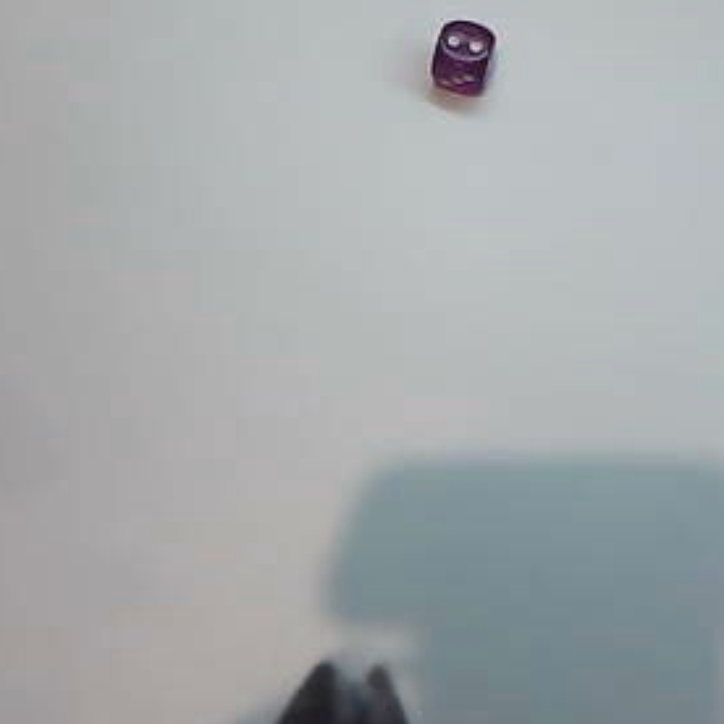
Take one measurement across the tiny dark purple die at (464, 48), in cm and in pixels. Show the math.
Physical size ≈ 1.7 cm
Edge pixels: (453, 95), (471, 22)
Apparent size = sqrt((471 - 453)^2 + (95 - 22)^2) = 75 px
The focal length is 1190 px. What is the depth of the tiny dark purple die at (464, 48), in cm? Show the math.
Distance from the camera = focal length * physical size / apparent size = 1190 * 1.7 / 75 = 27.0 cm
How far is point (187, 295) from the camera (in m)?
0.245
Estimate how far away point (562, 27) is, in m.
0.271
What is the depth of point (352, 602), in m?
0.224
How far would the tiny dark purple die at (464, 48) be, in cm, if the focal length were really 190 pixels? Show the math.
Distance from the camera = focal length * physical size / apparent size = 190 * 1.7 / 75 = 4.3 cm
